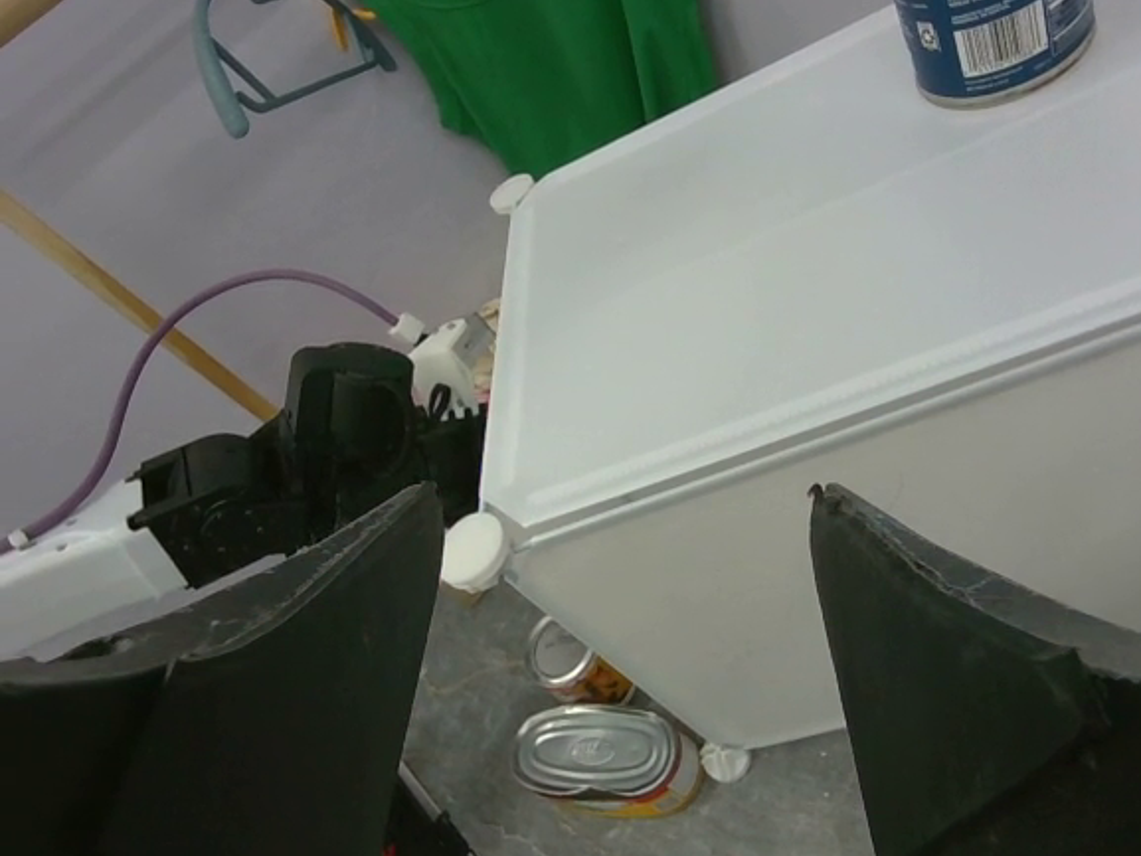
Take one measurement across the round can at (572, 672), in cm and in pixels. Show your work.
Actual size: about 8.0 cm
Opposite edges: (530, 639), (611, 703)
Size in the image = sqrt((611 - 530)^2 + (703 - 639)^2) = 103 px
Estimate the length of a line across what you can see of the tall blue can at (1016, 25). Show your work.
Actual size: about 8.7 cm
Opposite edges: (902, 25), (1094, 25)
Size in the image = 1094 - 902 = 192 px
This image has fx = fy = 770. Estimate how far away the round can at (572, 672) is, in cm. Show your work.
Distance = focal length * actual size / size in the image = 770 * 8.0 / 103 = 59.8 cm
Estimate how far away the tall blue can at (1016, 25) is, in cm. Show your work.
Distance = focal length * actual size / size in the image = 770 * 8.7 / 192 = 34.9 cm
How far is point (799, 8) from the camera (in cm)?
68.0
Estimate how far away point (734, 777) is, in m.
0.539
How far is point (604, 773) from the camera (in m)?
0.545
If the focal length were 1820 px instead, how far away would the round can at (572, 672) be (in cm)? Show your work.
Distance = focal length * actual size / size in the image = 1820 * 8.0 / 103 = 141.4 cm
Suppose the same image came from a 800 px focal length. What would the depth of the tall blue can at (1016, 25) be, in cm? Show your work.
Distance = focal length * actual size / size in the image = 800 * 8.7 / 192 = 36.2 cm
